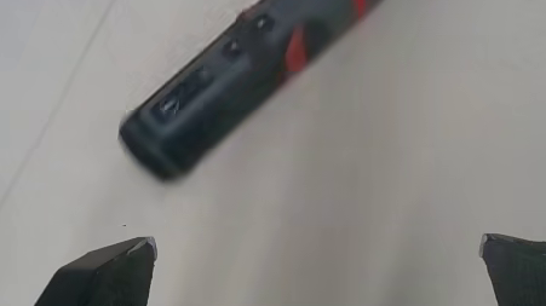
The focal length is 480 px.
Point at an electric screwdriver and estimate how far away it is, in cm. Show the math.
Pixel: (279, 34)
Edge pixels: (253, 6), (306, 64)
Apparent size = √((306 − 253)² + (64 − 6)²) = 79 px
Physical size ≈ 3.3 cm
Distance from the camera = focal length × physical size ÷ apparent size = 480 × 3.3 ÷ 79 = 20.1 cm
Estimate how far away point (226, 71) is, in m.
0.198
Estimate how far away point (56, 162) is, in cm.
23.8
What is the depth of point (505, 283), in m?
0.095
